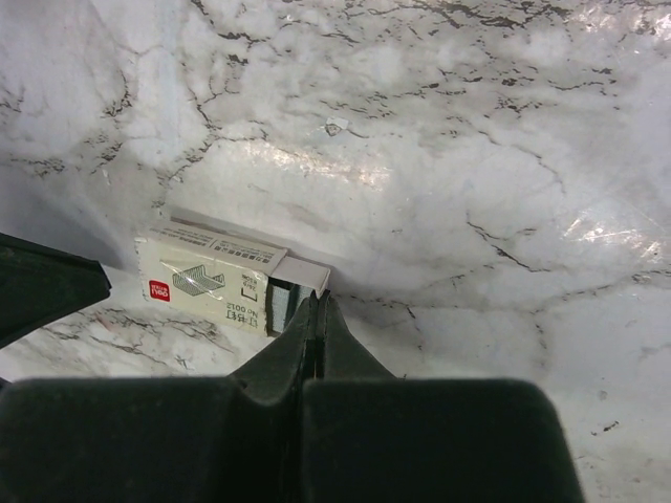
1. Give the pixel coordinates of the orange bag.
Not in frame
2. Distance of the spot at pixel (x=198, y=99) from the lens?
About 13.8 centimetres
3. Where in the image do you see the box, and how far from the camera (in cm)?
(x=204, y=274), 14.8 centimetres
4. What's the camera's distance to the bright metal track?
Bright metal track not visible
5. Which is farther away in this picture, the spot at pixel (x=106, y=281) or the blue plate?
Not in frame
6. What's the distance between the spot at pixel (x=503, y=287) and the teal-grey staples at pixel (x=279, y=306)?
About 7.6 centimetres
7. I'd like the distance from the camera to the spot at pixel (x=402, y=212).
About 13.2 centimetres
